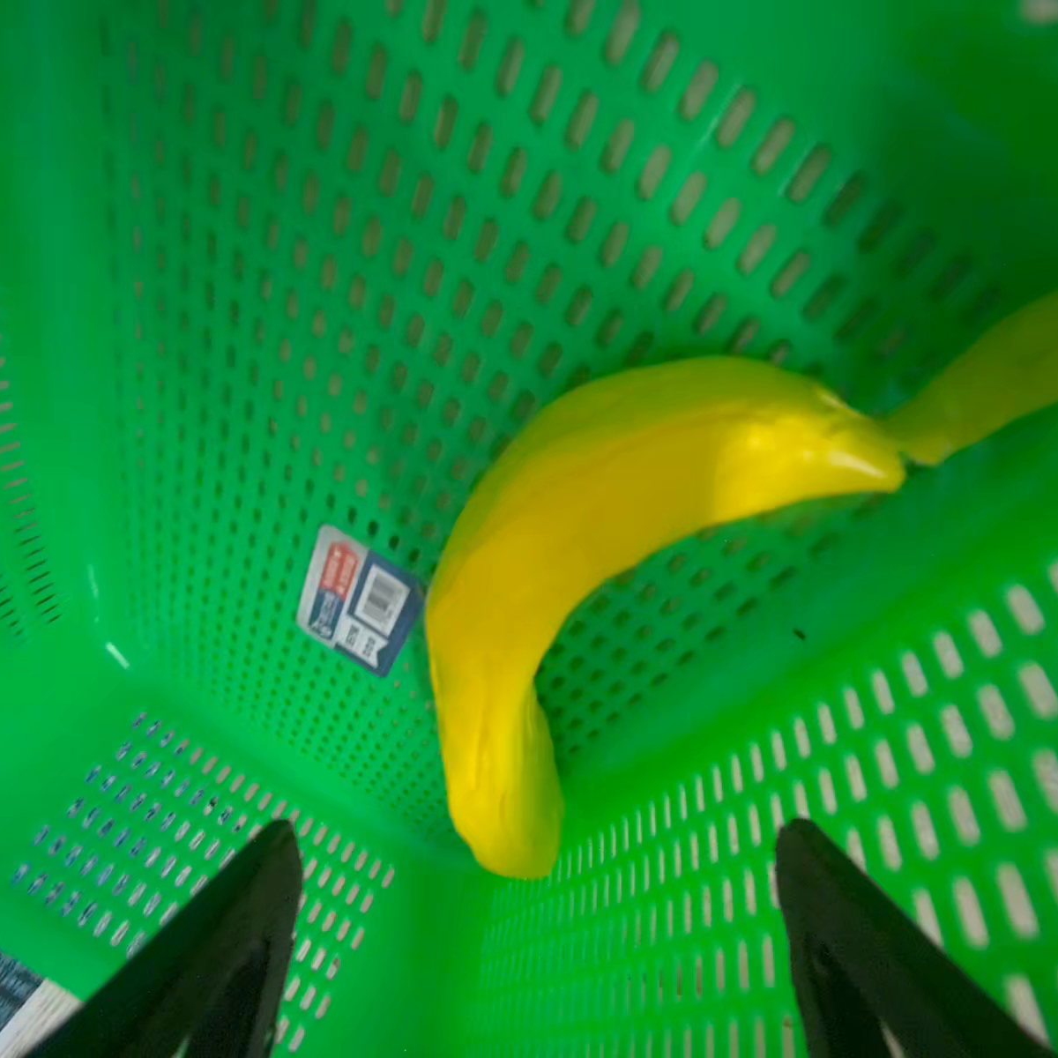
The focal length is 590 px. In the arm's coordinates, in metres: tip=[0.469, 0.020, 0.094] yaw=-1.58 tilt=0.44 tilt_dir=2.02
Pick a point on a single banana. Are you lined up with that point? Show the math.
Single banana: pixel (618, 512)
Where the gripper would land: (655, 569)
Gap right in the picture ≈ -0.005 m
Gap up in the picture ≈ 0.029 m
Picture right, in the arm's axes = (cos(yaw), sin(yaw)) = (cos(-1.58), sin(-1.58)) = (-0.009, -1.000)
Picture up, in the arm's axes = (-sin(yaw), cos(yaw)) = (1.000, -0.009)
Move = gap right · picture right + gap up · picture up = -0.005 · (-0.009, -1.000) + 0.029 · (1.000, -0.009) = (0.029, 0.005) m
New position = tip + move = (0.469, 0.020) + (0.029, 0.005) = (0.498, 0.025) m
Length of the move = √(0.029² + 0.005²) = 0.029 m
Lined up (within 0.02 m)? 0.029 ≥ 0.02, so no
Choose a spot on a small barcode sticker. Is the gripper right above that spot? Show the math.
Small barcode sticker: pixel (358, 600)
Where the gripper would land: (655, 569)
Gap right in the picture ≈ -0.092 m
Gap up in the picture ≈ -0.039 m
Picture right, in the arm's axes = (cos(yaw), sin(yaw)) = (cos(-1.58), sin(-1.58)) = (-0.009, -1.000)
Picture up, in the arm's axes = (-sin(yaw), cos(yaw)) = (1.000, -0.009)
Move = gap right · picture right + gap up · picture up = -0.092 · (-0.009, -1.000) + (-0.039) · (1.000, -0.009) = (-0.038, 0.092) m
New position = tip + move = (0.469, 0.020) + (-0.038, 0.092) = (0.431, 0.112) m
Length of the move = √((-0.038)² + 0.092²) = 0.100 m
Lined up (within 0.02 m)? 0.100 ≥ 0.02, so no
